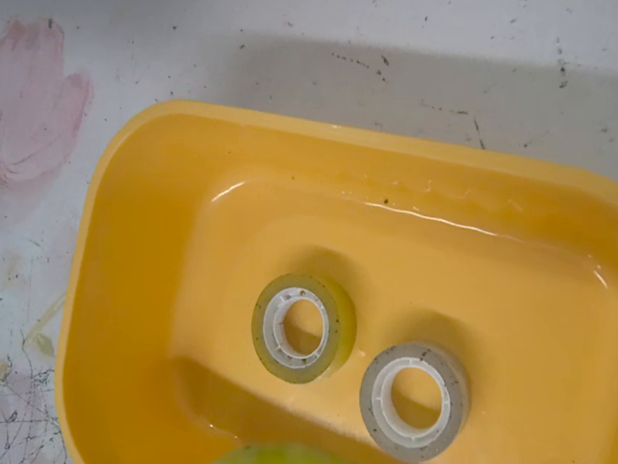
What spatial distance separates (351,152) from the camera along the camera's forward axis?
189 mm

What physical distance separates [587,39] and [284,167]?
144 mm

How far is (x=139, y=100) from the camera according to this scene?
325 mm

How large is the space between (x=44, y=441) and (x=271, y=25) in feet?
0.931

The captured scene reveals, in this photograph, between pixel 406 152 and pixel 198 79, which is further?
pixel 198 79

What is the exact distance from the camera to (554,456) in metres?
0.186

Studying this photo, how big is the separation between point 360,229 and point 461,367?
7.8cm

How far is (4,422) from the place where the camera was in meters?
0.355

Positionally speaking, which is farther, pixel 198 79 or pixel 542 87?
pixel 198 79

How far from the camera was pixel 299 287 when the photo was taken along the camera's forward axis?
23.1 cm

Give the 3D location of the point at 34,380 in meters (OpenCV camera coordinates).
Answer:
(-0.181, 0.095, 0.344)

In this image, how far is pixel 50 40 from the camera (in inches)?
14.52

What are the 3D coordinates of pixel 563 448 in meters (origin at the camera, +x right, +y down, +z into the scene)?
(0.105, 0.083, 0.185)

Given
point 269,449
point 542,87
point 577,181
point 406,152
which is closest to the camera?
point 269,449

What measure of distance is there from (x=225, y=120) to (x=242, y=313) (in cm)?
10.3

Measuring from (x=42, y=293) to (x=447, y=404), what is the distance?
281mm

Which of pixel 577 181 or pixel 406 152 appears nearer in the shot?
pixel 577 181

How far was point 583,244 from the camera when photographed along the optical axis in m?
0.186

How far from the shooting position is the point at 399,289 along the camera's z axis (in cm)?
22.7

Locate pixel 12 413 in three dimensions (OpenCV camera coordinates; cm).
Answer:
(-20.1, 11.8, 35.2)

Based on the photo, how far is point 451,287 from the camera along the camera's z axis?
21.5 centimetres

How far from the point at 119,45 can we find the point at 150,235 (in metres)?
0.136

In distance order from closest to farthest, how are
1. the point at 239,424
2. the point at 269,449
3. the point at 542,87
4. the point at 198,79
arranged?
the point at 269,449 → the point at 542,87 → the point at 239,424 → the point at 198,79
